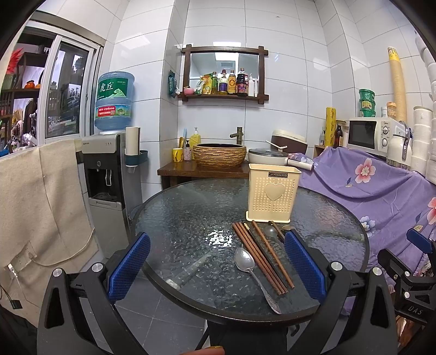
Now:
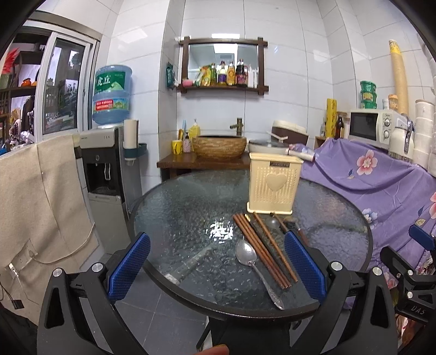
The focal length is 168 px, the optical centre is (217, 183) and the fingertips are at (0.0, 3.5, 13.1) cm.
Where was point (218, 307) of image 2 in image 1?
[218, 311]
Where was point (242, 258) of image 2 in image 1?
[241, 265]
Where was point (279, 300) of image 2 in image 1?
[276, 305]
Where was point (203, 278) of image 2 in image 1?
[203, 283]
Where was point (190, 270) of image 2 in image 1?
[190, 276]
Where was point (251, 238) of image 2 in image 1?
[249, 246]
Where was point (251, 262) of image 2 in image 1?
[249, 269]
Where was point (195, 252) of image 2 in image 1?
[195, 259]
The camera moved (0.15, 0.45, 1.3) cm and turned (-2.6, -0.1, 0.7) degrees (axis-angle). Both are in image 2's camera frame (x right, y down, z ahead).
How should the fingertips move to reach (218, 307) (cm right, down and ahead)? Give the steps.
Match in image 1: (218, 311)
Lens distortion: too large to triangulate
Estimated depth ~ 19.0 cm
Right of the camera ~ 0.2 cm
Down from the camera ~ 17.5 cm
From the fingertips = (right, down, depth) - fingertips = (0.2, 17.5, 19.0) - (0.0, 3.5, 13.1) = (0.2, 14.0, 5.9) cm
Between the fingers? no
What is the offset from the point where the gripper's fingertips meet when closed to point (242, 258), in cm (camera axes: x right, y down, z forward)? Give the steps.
Match in image 1: (241, 265)
Lens distortion: small
Without the rotation = (241, 265) rotated by (2.6, 0.1, -0.7) degrees = (242, 255)
Shift in y = 255 - 258 = -3 px, too small to triangulate
Estimated depth ~ 28.1 cm
Right of the camera ~ 4.5 cm
Down from the camera ~ 13.5 cm
From the fingertips = (right, down, depth) - fingertips = (4.5, 13.5, 28.1) - (0.0, 3.5, 13.1) = (4.5, 10.0, 15.0) cm
Between the fingers? no
